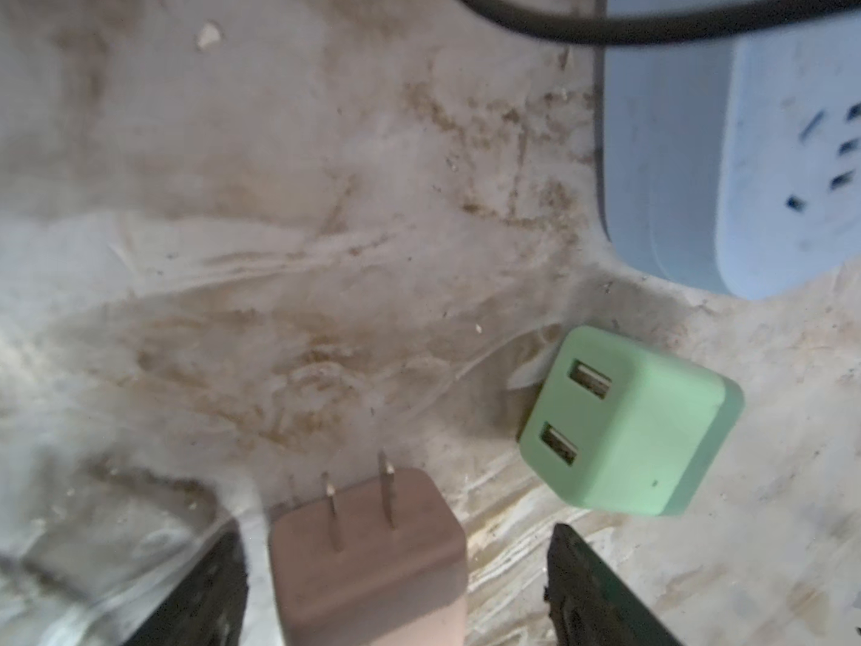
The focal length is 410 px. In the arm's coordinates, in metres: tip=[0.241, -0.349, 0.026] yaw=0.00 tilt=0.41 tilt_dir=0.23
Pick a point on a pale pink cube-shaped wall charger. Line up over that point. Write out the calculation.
Pale pink cube-shaped wall charger: pixel (364, 578)
Going straight down, the gripper lands at: (390, 551)
Error right in the picture ≈ -0.010 m
Error up in the picture ≈ 0.012 m, ignoring height (the point only appears below the landing spot because of the viewpoint)
Picture right, in the arm's axes = (cos(yaw), sin(yaw)) = (cos(0.00), sin(0.00)) = (1.000, 0.000)
Picture up, in the arm's axes = (-sin(yaw), cos(yaw)) = (0.000, 1.000)
Move = error right * picture right + error up * picture up = -0.010 * (1.000, 0.000) + 0.012 * (0.000, 1.000) = (-0.010, 0.012) m
Goal = tip + move = (0.241, -0.349) + (-0.010, 0.012) = (0.231, -0.337) m
Distance to move = sqrt((-0.010)^2 + 0.012^2) = 0.016 m
Lined up before the move (within 0.02 m)? 0.016 < 0.02, so yes
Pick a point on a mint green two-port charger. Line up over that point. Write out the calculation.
Mint green two-port charger: pixel (629, 427)
Going straight down, the gripper lands at: (390, 551)
Error right in the picture ≈ 0.055 m
Error up in the picture ≈ 0.025 m
Picture right, in the arm's axes = (cos(yaw), sin(yaw)) = (cos(0.00), sin(0.00)) = (1.000, 0.000)
Picture up, in the arm's axes = (-sin(yaw), cos(yaw)) = (0.000, 1.000)
Move = error right * picture right + error up * picture up = 0.055 * (1.000, 0.000) + 0.025 * (0.000, 1.000) = (0.055, 0.025) m
Goal = tip + move = (0.241, -0.349) + (0.055, 0.025) = (0.296, -0.324) m
Distance to move = sqrt(0.055^2 + 0.025^2) = 0.060 m
Lined up before the move (within 0.02 m)? 0.060 >= 0.02, so no
